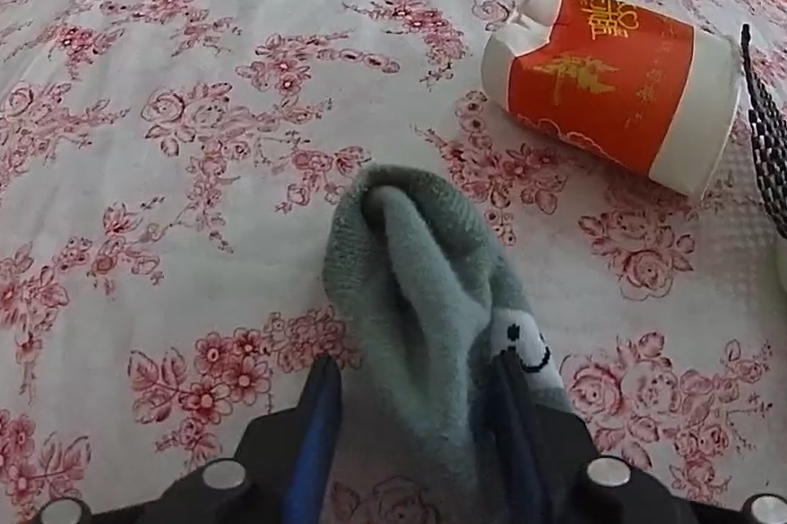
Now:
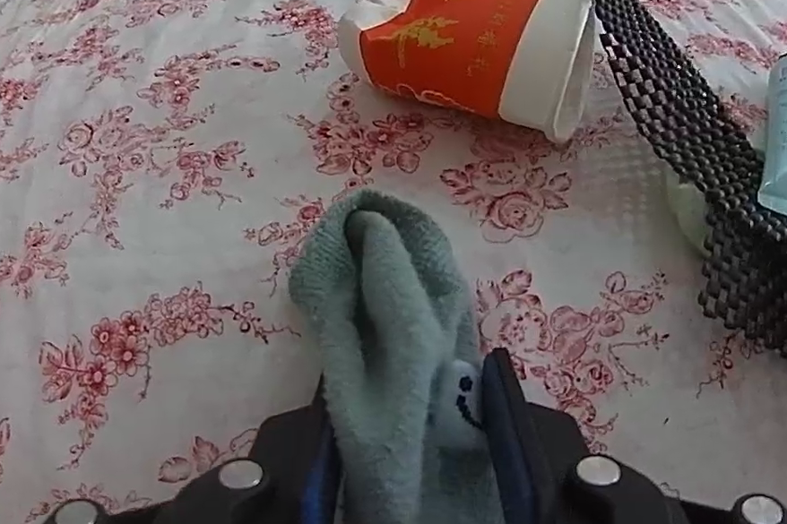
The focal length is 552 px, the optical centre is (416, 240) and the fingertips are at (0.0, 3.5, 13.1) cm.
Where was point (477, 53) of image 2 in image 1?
[636, 107]
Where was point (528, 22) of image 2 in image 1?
[685, 85]
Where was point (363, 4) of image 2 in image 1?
[511, 26]
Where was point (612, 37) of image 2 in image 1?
[757, 116]
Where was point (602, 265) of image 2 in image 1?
[722, 332]
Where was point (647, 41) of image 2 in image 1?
[774, 119]
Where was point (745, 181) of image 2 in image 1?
out of view
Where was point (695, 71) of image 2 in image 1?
out of view
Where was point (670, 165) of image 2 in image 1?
out of view
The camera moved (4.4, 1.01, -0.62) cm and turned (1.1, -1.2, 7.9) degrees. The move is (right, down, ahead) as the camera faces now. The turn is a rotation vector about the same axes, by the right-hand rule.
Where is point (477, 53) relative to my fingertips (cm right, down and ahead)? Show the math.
Match in image 1: (636, 107)
Lens distortion: too large to triangulate
Depth ≈ 15.4 cm
Right of the camera ≈ 1.8 cm
Down from the camera ≈ -5.5 cm
Offset = (right, down, depth) - fingertips = (1.8, -5.5, 15.4) - (0.0, 3.5, 13.1) = (1.8, -9.0, 2.3) cm
Between the fingers? no
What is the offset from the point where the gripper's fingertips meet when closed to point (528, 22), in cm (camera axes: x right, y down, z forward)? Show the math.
Match in image 1: (685, 85)
Lens distortion: too large to triangulate
Depth ≈ 15.2 cm
Right of the camera ≈ 3.3 cm
Down from the camera ≈ -6.5 cm
Offset = (right, down, depth) - fingertips = (3.3, -6.5, 15.2) - (0.0, 3.5, 13.1) = (3.3, -10.0, 2.1) cm
Between the fingers? no
